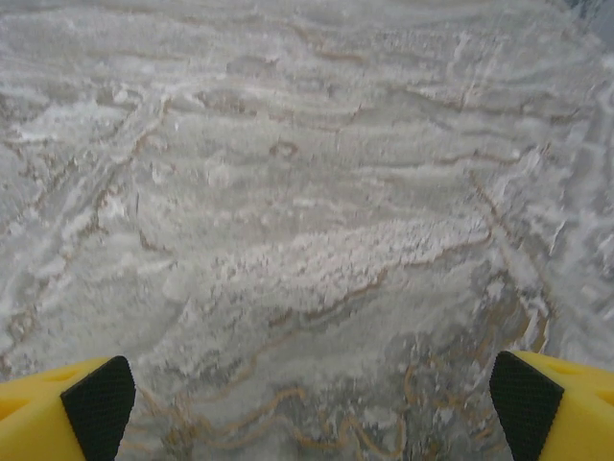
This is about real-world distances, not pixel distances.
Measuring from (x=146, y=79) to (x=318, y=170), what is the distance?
0.127 meters

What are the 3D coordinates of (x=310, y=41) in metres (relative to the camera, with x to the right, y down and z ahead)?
(0.001, -0.129, 0.254)

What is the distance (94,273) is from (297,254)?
86 mm

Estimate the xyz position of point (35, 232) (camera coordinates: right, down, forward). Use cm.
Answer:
(-12.2, 0.1, 16.6)

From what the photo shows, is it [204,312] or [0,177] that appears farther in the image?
[0,177]

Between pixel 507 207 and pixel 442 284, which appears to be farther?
pixel 507 207

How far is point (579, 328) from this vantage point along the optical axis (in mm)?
148

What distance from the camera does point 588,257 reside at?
6.54 inches

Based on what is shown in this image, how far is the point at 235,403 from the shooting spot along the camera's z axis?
13.0 cm

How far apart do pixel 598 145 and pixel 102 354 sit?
10.40 inches

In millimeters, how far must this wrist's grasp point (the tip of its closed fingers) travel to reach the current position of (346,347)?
51

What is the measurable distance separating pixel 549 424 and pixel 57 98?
0.266 meters

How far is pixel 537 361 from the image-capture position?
8.2 cm

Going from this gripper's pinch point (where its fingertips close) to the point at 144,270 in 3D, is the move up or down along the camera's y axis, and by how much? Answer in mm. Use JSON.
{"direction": "up", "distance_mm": 19}

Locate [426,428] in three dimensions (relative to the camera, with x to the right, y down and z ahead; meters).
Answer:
(0.040, 0.068, 0.127)

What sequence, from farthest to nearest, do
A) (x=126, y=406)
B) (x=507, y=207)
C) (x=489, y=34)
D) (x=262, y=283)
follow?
(x=489, y=34)
(x=507, y=207)
(x=262, y=283)
(x=126, y=406)

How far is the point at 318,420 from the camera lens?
12.8cm

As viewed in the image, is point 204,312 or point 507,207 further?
point 507,207

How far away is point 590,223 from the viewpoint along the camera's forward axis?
17.6 centimetres

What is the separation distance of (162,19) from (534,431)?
30.7 centimetres

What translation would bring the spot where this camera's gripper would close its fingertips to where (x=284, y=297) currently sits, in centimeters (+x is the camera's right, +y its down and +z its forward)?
(-1.1, -0.9, 5.9)

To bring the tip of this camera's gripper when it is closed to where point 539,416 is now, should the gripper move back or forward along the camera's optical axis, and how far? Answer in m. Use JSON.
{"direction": "back", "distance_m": 0.017}

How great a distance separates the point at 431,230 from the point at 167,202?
12.4 centimetres

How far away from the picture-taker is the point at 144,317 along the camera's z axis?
146mm

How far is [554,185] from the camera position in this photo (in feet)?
0.619

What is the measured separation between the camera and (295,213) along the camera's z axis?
175mm

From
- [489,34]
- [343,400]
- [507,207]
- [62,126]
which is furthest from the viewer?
[489,34]
